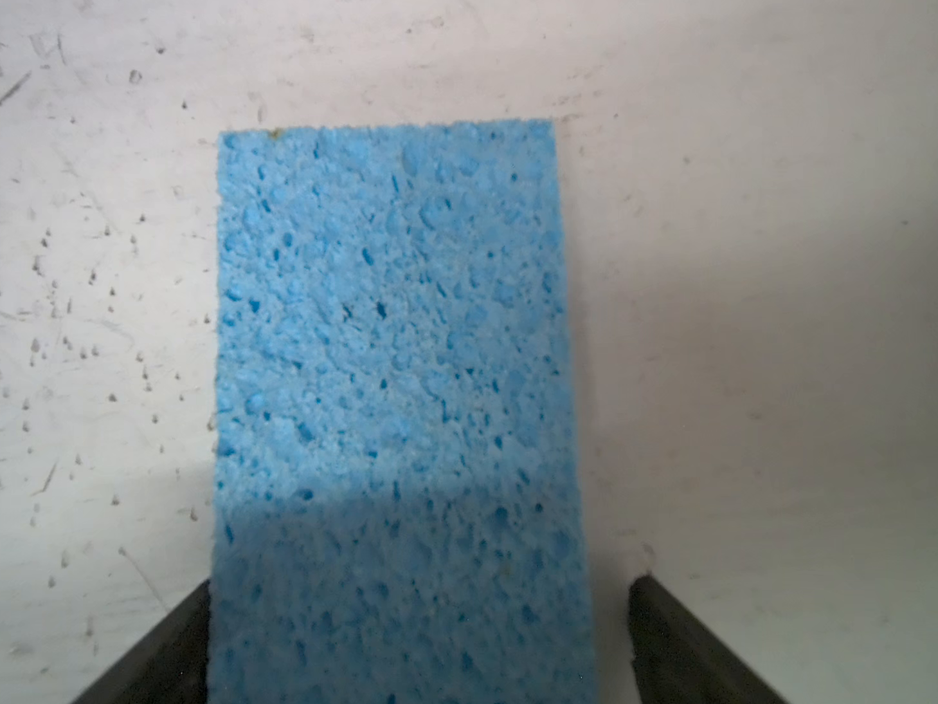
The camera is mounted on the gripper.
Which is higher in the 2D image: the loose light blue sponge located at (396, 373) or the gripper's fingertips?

the loose light blue sponge located at (396, 373)

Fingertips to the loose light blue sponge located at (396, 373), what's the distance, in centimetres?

4.7

